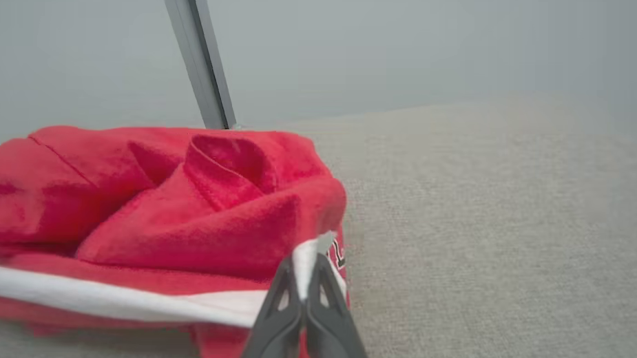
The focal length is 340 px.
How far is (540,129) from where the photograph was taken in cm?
31.1

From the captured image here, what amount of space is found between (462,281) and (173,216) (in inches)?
5.54

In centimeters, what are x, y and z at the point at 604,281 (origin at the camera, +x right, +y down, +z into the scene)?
(13.9, 5.0, 16.5)

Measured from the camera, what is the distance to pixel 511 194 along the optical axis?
0.752ft

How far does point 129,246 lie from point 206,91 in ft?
1.99

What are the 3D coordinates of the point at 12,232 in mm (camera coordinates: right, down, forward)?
(-131, 22, 134)

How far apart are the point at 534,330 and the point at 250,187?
0.462 feet

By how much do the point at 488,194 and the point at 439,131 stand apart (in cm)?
10.4

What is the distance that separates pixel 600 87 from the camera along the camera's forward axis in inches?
28.09

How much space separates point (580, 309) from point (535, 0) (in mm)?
641

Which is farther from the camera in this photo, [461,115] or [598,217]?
[461,115]

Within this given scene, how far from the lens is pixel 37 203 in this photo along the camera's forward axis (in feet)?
0.44

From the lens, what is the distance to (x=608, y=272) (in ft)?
0.56

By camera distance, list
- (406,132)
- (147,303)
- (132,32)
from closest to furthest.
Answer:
(147,303), (406,132), (132,32)

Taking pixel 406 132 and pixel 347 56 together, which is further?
pixel 347 56

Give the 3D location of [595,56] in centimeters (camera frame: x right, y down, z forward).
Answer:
(50.9, -22.3, 68.2)

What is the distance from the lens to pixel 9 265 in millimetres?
131

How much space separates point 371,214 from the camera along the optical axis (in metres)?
0.22

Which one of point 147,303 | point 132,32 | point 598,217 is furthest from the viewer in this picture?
point 132,32

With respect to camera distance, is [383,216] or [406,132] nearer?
[383,216]

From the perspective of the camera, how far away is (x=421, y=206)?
221 mm

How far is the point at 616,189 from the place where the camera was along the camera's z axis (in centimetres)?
22.9

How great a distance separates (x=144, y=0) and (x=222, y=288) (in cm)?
63.1
